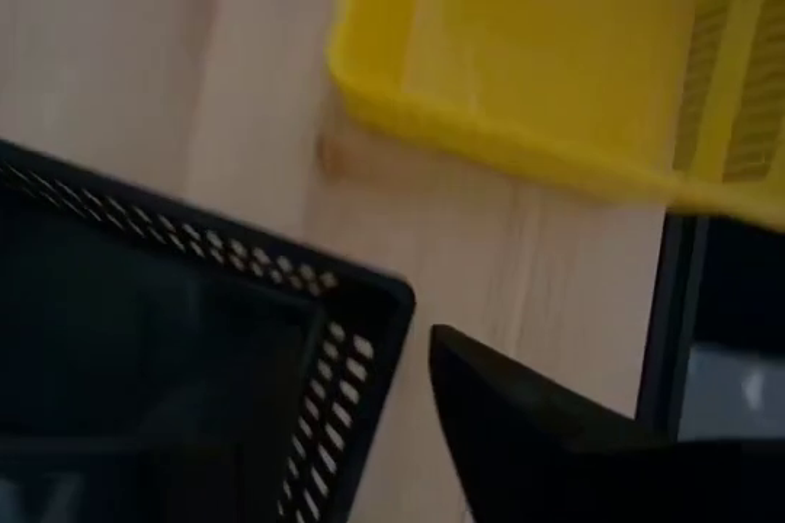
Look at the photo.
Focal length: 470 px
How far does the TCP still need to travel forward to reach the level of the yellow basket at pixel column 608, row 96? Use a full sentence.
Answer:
The yellow basket lies ahead of the gripper tips, along the gripper axis, by 11.8 cm.
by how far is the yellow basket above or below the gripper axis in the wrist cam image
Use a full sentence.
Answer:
In the gripper's frame, the yellow basket sits relative to its pointing line, up or down, at 5.6 cm up.
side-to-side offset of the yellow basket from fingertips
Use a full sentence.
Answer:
The horizontal offset in the image from the tool tip to the yellow basket is 11.1 cm to the right.
